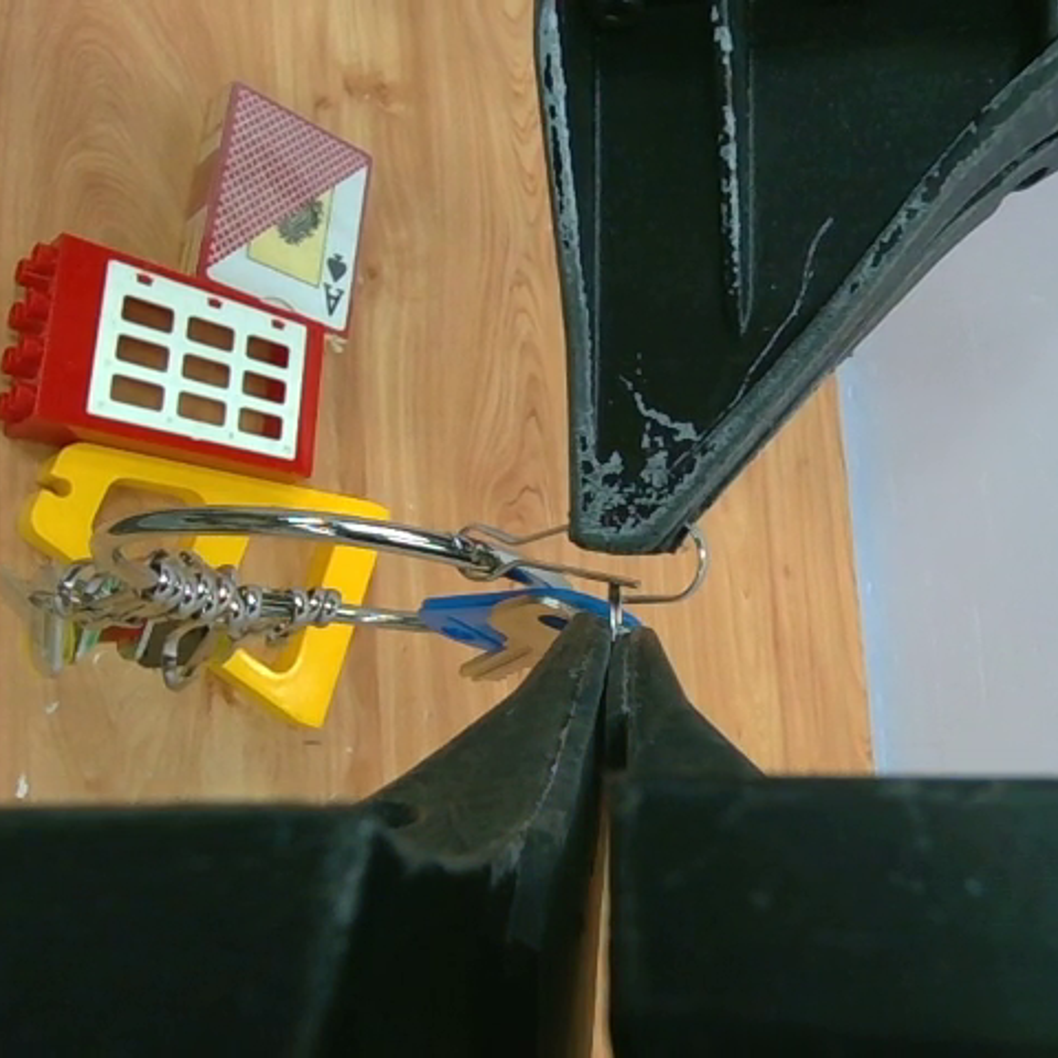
The breadth of the red grid block at <155, 364> is about 6.5 cm.
